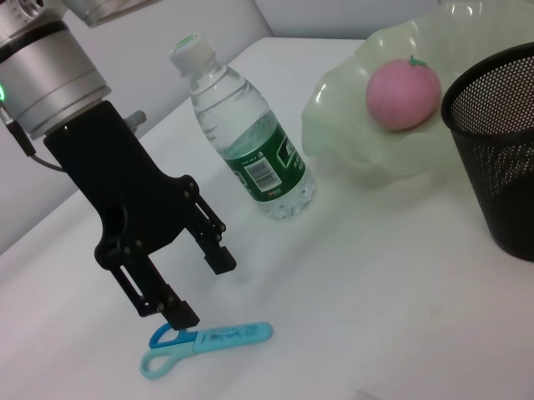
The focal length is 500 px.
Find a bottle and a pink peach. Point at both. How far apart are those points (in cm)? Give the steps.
Bottle: pixel (248, 158), depth ≈ 42.6 cm
Pink peach: pixel (403, 87), depth ≈ 43.8 cm
Offset across the image ≈ 14.7 cm
Depth offset = 43.8 − 42.6 = 1.2 cm
Total distance = √(offset across the image² + depth offset²) = √(14.7² + 1.2²) = 14.7 cm
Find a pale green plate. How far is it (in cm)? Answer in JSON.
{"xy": [350, 145], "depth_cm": 47.5}
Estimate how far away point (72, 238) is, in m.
0.688
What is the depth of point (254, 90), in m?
0.421
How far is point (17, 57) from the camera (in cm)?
28.7
